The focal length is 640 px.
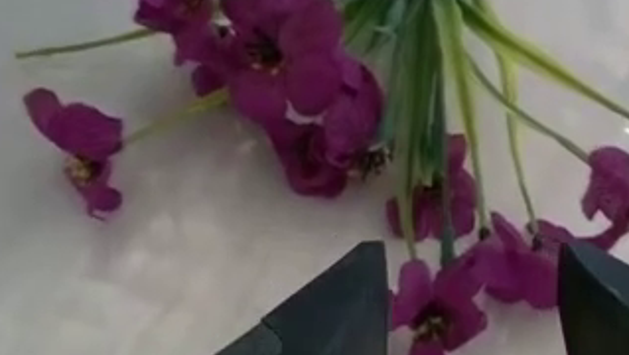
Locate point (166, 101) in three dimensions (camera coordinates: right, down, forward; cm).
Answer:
(-4.1, -2.2, 19.2)

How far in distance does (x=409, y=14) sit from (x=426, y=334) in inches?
4.39

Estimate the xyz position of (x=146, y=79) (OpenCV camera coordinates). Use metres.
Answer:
(-0.048, -0.028, 0.195)

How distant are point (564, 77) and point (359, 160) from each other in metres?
0.062

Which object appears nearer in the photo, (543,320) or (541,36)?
(543,320)

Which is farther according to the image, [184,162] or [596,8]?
[596,8]

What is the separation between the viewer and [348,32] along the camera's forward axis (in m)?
0.207

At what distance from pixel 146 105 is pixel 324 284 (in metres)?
0.117

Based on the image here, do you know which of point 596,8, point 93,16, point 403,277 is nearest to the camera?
point 403,277

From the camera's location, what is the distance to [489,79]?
23.3cm

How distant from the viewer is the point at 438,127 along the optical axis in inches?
7.06

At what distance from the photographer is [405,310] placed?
14.7 centimetres

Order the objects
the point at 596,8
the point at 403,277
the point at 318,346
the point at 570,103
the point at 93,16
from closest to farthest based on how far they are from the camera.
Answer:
the point at 318,346
the point at 403,277
the point at 93,16
the point at 570,103
the point at 596,8

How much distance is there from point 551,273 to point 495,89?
0.089 metres

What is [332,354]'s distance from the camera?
69 millimetres

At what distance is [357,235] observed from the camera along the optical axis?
0.591 feet

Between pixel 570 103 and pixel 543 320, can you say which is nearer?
pixel 543 320

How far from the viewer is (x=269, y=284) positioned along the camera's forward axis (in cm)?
16.6

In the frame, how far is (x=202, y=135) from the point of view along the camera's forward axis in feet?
0.617

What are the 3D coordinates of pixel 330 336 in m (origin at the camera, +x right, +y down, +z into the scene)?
(0.002, 0.018, 0.072)

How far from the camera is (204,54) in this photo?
0.544 feet

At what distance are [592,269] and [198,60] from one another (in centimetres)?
11.3

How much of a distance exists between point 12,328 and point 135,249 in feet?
0.099
